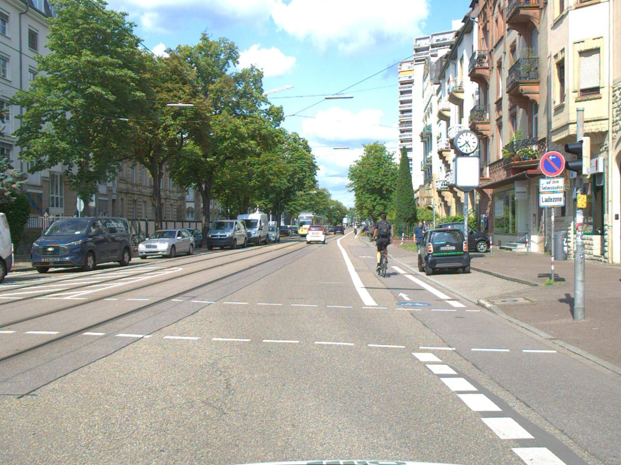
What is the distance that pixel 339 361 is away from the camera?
708 centimetres

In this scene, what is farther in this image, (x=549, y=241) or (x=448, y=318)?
(x=549, y=241)

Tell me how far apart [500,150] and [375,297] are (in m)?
27.5

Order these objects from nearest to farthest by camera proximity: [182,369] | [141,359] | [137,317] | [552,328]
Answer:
[182,369] → [141,359] → [552,328] → [137,317]

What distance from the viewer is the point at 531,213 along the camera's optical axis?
3089cm

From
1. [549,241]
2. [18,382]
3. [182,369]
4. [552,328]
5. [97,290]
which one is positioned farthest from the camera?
[549,241]

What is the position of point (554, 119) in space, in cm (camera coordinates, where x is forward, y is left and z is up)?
(2363, -928, 410)

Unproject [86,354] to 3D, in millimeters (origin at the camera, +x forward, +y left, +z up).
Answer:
(7428, 2628, -1365)

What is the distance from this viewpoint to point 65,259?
2222 centimetres

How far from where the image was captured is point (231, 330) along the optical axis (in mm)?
9174

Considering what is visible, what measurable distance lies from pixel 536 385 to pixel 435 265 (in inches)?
620

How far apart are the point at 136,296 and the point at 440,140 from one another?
47384mm

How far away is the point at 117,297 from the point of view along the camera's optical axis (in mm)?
13405

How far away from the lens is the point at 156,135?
41.0m

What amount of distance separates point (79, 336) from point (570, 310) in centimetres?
800

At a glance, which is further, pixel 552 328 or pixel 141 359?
pixel 552 328

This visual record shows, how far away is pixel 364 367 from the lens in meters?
6.73

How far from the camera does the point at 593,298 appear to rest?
12.0 meters

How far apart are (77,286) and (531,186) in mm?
22869

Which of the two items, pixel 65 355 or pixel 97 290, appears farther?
pixel 97 290

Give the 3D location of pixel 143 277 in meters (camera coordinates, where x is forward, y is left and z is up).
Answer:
(18.47, 4.89, -1.26)

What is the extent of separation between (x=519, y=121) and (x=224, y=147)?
24.2 m

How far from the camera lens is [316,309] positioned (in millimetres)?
11530
